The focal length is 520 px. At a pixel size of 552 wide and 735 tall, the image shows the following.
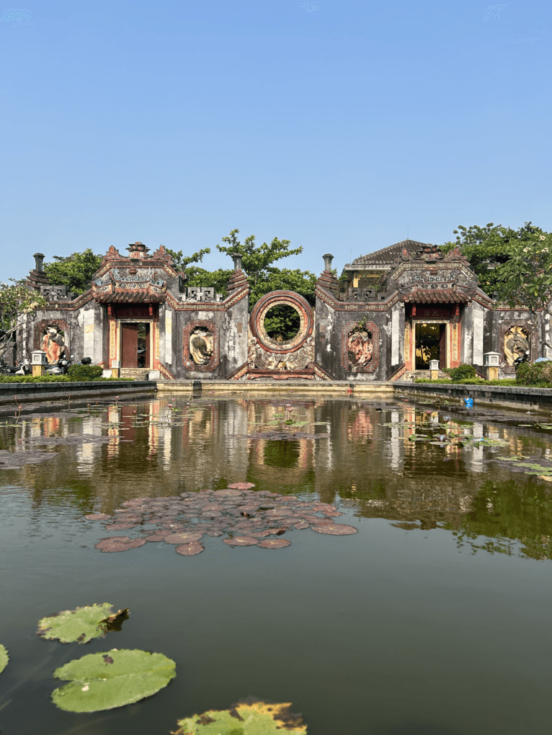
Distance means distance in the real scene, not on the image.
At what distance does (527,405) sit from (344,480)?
9213 mm

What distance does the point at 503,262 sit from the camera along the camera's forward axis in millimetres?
35912

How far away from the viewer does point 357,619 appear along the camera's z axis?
195 centimetres

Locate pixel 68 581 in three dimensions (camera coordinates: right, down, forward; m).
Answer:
(-0.91, 0.93, 2.28)

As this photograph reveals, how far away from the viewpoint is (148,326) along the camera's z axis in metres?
32.9

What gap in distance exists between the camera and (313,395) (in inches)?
786

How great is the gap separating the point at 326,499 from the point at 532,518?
135 centimetres

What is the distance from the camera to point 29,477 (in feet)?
14.7

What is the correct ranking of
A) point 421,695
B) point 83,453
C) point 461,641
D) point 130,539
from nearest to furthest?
1. point 421,695
2. point 461,641
3. point 130,539
4. point 83,453

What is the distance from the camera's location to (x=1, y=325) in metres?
27.6

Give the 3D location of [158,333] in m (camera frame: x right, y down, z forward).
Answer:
(-6.43, -1.85, 28.53)

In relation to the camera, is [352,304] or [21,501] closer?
[21,501]

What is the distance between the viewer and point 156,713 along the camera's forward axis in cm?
147

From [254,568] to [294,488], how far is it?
67.5 inches

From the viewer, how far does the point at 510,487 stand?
4101 millimetres

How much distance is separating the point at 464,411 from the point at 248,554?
1014 cm

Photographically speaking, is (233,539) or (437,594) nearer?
(437,594)

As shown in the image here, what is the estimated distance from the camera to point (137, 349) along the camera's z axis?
2956 centimetres

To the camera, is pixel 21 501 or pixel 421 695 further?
pixel 21 501

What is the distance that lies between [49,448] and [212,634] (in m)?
4.89

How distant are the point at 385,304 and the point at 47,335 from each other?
18.6 m

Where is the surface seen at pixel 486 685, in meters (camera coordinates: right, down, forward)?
(0.63, 0.95, 1.56)

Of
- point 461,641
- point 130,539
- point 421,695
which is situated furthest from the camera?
point 130,539
